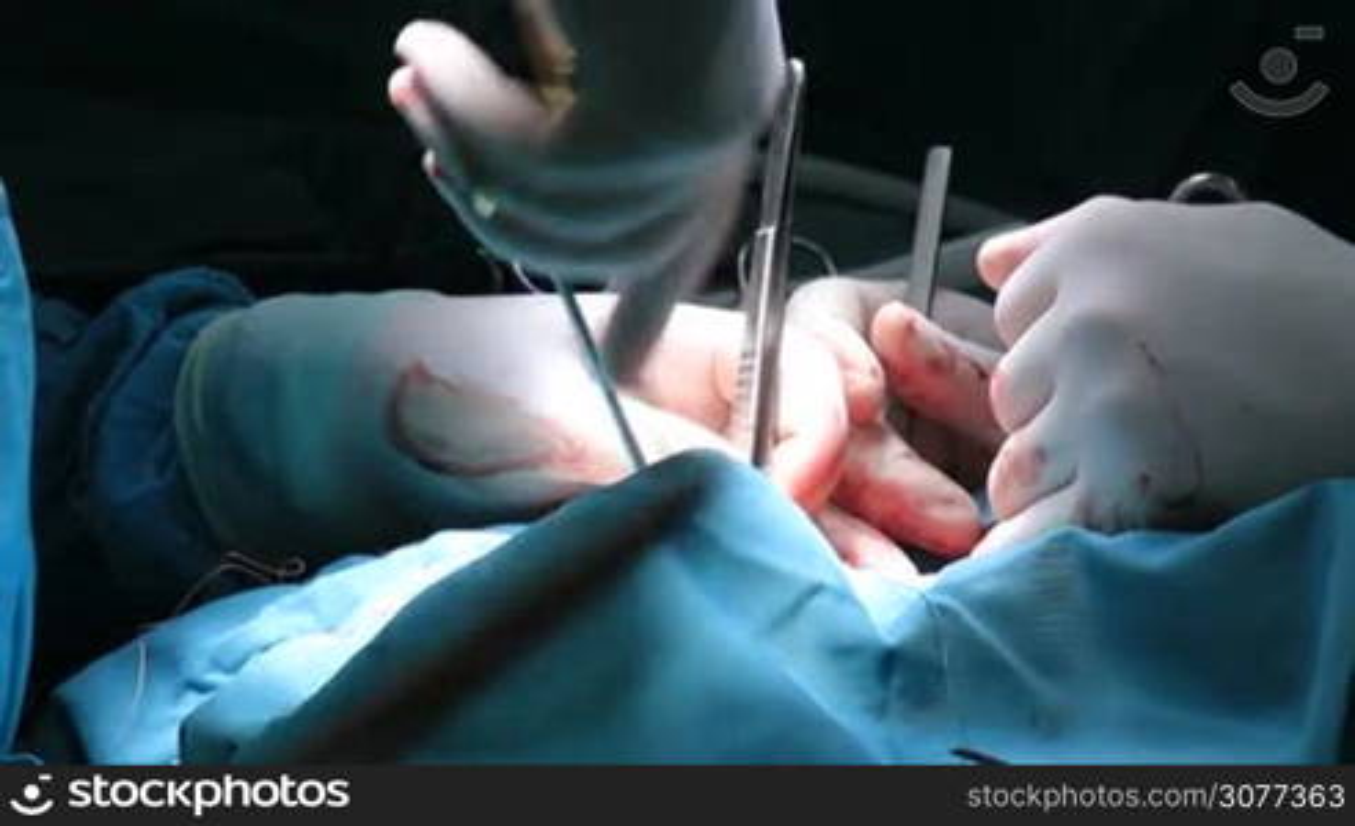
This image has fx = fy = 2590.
Guess how far the surgical glove at x=453, y=414 is from the lens.
1) 55.5 inches
2) 95.9 inches
3) 32.1 inches
4) 165.7 inches
3

Can I get the width of the metal surgical instrument at x=769, y=279?
1) 2.1 inches
2) 1.0 inches
3) 0.4 inches
3

What's the depth to the metal surgical instrument at x=769, y=279?
1) 21.9 inches
2) 31.8 inches
2

Measure how far the metal surgical instrument at x=769, y=279 and the surgical glove at x=453, y=414 are from each other.
1) 1.8 inches
2) 2.7 inches
3) 4.3 inches
3

